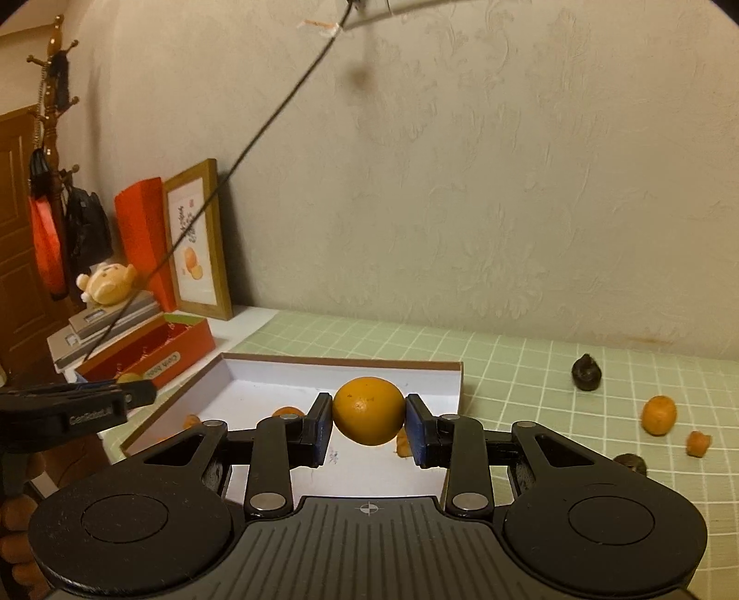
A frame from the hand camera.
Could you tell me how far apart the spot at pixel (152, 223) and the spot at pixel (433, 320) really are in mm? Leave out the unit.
739
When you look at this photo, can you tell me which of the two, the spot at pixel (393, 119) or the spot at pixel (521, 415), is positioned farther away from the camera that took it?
spot at pixel (393, 119)
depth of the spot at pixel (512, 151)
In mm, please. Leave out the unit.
377
